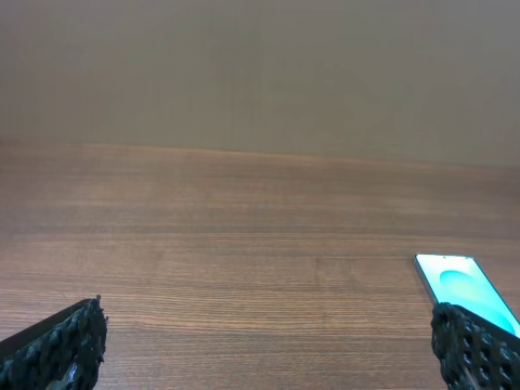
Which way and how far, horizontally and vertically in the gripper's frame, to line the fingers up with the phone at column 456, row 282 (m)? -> Move 0.189 meters to the right and 0.169 meters down.
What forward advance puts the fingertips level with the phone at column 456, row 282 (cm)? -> Looks like 21.8 centimeters.
